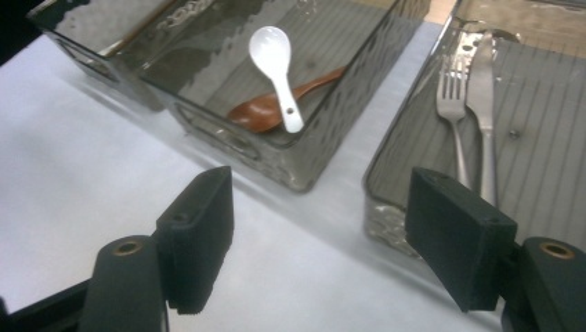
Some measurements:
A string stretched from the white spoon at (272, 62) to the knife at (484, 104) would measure 19.6 cm.
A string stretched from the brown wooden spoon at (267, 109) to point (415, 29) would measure 17.6 cm.
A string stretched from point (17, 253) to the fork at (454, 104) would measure 41.1 cm.
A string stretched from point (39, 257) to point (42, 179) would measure 8.7 cm.
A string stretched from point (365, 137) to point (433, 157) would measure 5.7 cm.
